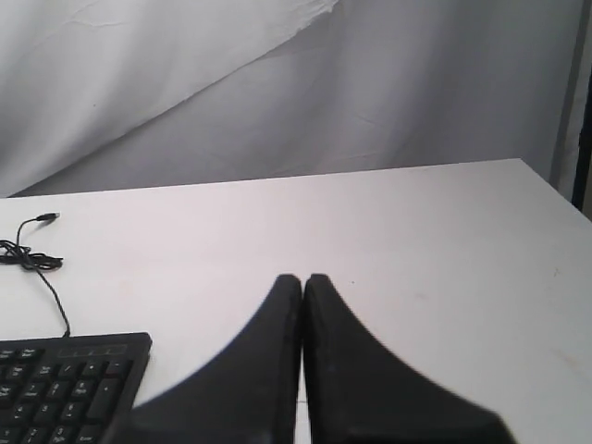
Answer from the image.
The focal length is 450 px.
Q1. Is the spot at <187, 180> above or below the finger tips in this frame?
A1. In the frame, the spot at <187, 180> is above the finger tips.

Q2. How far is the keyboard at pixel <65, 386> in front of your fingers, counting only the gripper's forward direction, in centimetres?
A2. The keyboard at pixel <65, 386> is 17.7 centimetres ahead.

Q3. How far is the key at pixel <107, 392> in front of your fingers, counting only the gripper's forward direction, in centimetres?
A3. The key at pixel <107, 392> is 16.7 centimetres ahead.

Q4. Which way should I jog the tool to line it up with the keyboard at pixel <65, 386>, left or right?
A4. Left, no doubt.

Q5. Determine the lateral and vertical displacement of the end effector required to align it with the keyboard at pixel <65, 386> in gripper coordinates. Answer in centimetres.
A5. It's 17.2 centimetres to the left and 17.5 centimetres down in the gripper's frame.

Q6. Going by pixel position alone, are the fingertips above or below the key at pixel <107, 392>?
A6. In the photo, the fingertips are above the key at pixel <107, 392>.

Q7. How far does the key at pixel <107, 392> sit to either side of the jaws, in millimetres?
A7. My estimate is 136 millimetres to the left.

